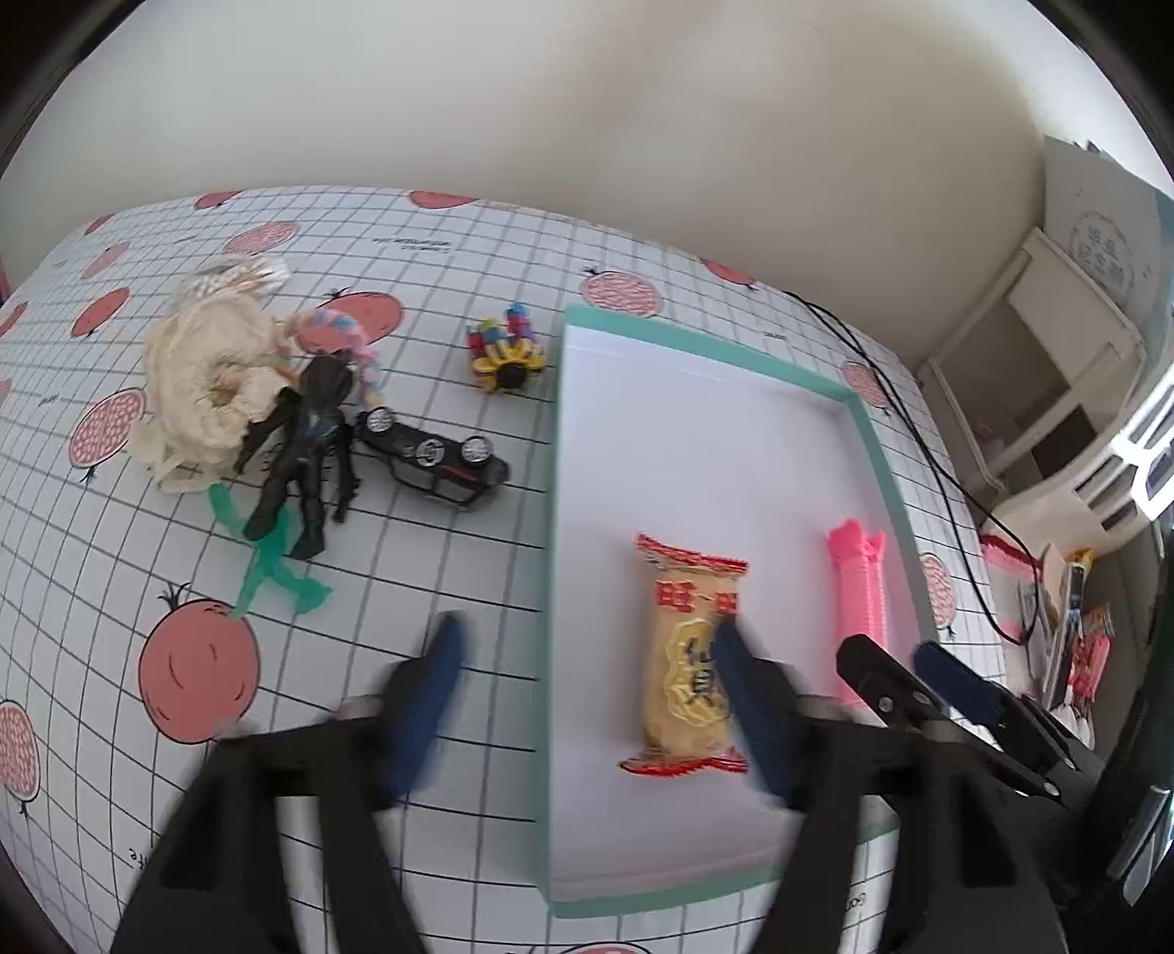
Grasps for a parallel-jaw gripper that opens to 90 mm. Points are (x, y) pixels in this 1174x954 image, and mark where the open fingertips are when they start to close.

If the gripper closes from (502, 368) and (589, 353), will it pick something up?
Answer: No

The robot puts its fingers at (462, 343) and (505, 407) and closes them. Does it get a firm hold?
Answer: Yes

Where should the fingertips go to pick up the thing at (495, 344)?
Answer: [[467, 328], [511, 422]]

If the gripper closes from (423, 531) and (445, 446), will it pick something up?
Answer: Yes

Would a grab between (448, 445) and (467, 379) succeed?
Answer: No

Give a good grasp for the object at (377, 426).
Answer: [[398, 547], [446, 427]]

